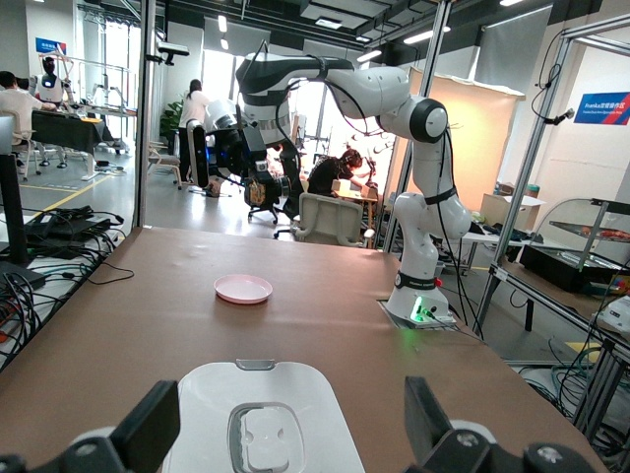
Estimate depth: the point at (357, 401). [cm] A rough figure will do. Leave out the unit.

82

Determine whether the pink plate at (244, 289) is located at a distance greater than 200 centimetres from the camera.

no

Between the white lidded box at (262, 419) and the pink plate at (244, 289), what's the distance in cm? A rough figure will do. Leave out the unit.

72

How far away from the viewer does the white lidded box at (262, 419) sit in cm? A rough figure will do. Leave out the unit.

51

which one is more distant the point at (85, 258) or the point at (447, 391)

point at (85, 258)

Compute the depth of the point at (127, 446) in camera coordinates. [cm] A rough figure will do. Leave out the unit.

11

At what distance from the camera does the point at (234, 284) appear in cm? A rough figure will do. Leave out the unit.

124

